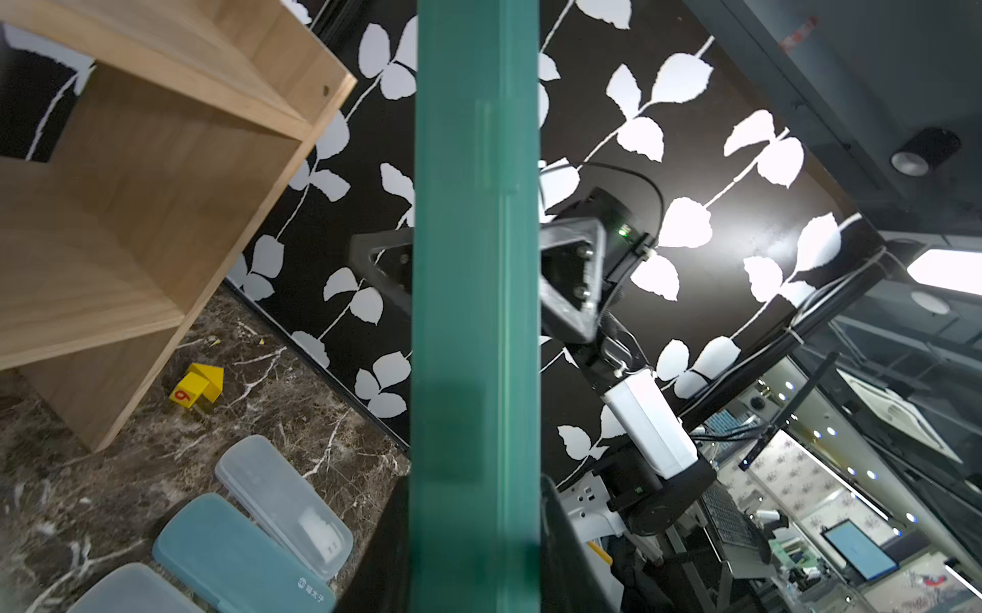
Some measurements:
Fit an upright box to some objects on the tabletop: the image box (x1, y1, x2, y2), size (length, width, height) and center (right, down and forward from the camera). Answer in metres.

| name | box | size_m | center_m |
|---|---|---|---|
| yellow block | [169, 372, 209, 408] | [0.028, 0.023, 0.030] | [-0.433, 0.115, 0.484] |

